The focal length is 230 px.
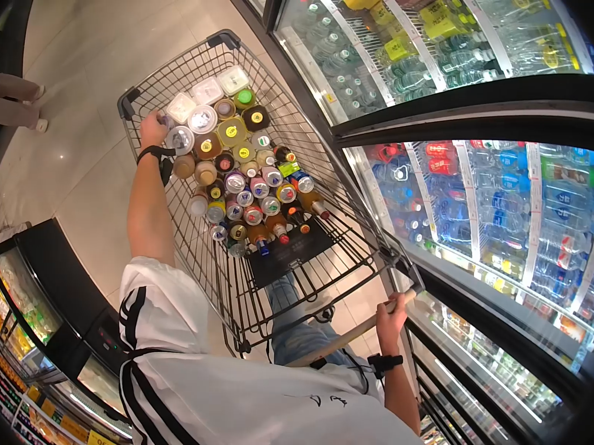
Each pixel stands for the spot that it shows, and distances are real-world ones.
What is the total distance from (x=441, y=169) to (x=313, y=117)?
1.980 ft

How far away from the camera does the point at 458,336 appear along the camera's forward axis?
1.06 meters

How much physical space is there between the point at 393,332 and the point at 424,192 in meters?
0.61

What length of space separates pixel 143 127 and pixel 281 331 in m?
0.60

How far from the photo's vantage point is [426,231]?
1.04 meters

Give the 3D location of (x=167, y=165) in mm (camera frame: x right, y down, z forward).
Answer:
(-286, -126, 434)

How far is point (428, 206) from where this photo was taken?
33.32 inches

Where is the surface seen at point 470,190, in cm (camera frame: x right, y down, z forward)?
(57.4, -9.8, 58.3)

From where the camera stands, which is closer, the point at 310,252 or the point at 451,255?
the point at 310,252

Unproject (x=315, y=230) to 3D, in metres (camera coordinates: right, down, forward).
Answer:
(0.056, 0.024, 0.709)

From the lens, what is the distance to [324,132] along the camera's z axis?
0.99 m

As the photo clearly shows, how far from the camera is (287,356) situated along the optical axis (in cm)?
57.5

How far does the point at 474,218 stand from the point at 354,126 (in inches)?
22.25

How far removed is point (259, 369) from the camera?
235 millimetres

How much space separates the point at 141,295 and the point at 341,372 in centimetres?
44.9

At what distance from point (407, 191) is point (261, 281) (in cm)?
72.6

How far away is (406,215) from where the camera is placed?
41.81 inches

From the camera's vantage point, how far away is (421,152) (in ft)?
2.61

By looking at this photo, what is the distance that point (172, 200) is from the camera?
543 millimetres
